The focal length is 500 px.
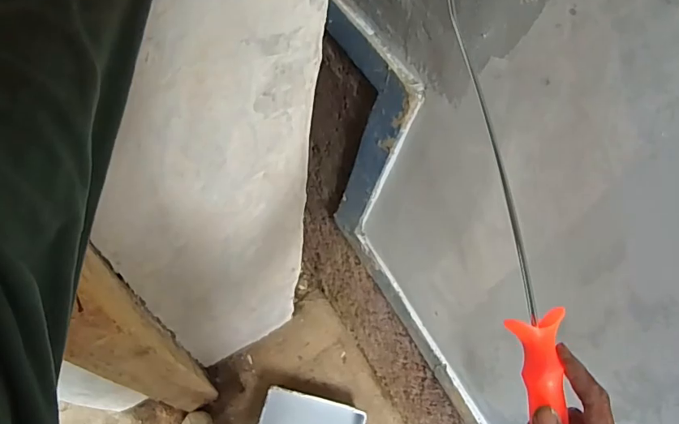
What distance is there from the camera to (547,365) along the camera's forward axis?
0.32 metres

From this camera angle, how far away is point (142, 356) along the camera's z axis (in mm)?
613

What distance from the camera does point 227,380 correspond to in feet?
4.23

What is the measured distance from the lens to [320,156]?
0.99 metres

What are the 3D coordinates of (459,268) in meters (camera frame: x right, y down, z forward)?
(0.173, 0.080, 0.705)

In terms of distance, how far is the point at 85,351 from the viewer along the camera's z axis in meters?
0.49

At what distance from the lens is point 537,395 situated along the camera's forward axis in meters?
0.32

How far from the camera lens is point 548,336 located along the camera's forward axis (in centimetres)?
32.5

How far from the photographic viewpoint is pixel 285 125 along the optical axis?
22.05 inches

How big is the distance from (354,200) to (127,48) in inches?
28.02

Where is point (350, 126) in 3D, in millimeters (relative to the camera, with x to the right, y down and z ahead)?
(18, -141, 816)

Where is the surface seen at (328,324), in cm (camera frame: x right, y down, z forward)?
(-2.9, 31.5, 138.5)

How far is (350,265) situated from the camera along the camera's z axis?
1.12 meters
